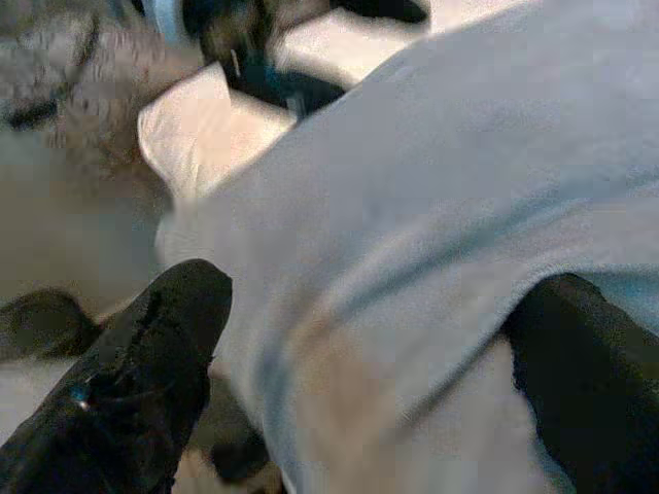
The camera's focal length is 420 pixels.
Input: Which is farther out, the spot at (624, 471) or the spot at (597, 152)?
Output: spot at (597, 152)
